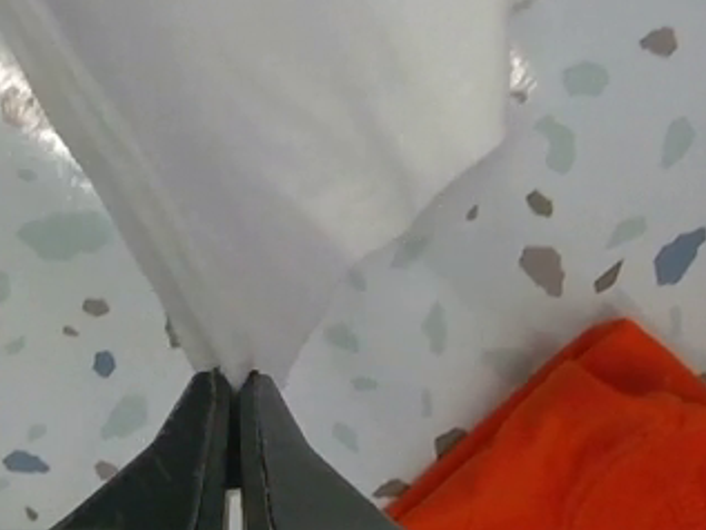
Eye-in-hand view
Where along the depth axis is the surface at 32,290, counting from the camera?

Depth: 27.4cm.

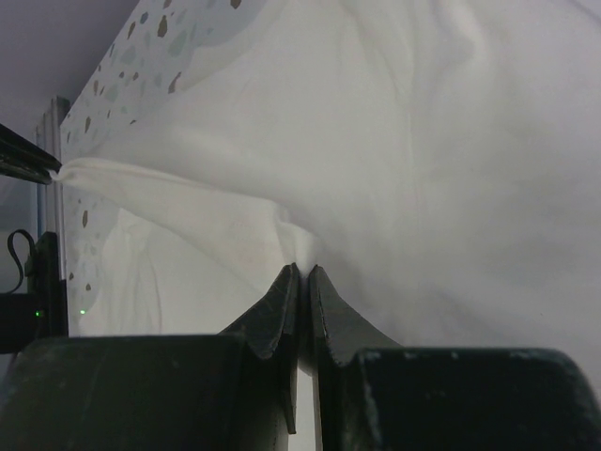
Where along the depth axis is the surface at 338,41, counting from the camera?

Depth: 20.1cm.

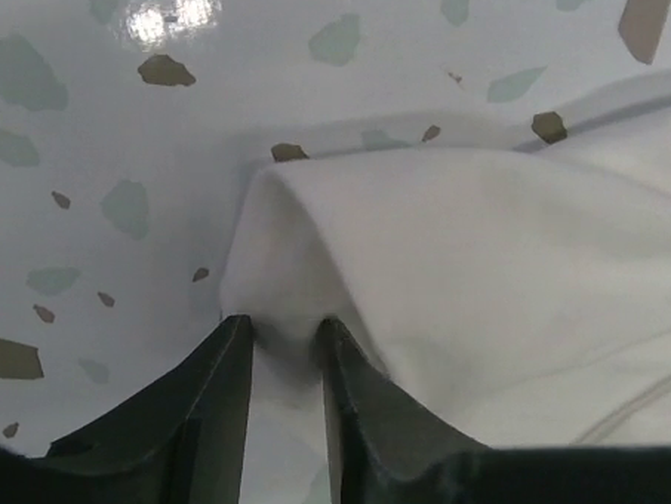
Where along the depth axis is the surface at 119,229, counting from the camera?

Depth: 14.7cm.

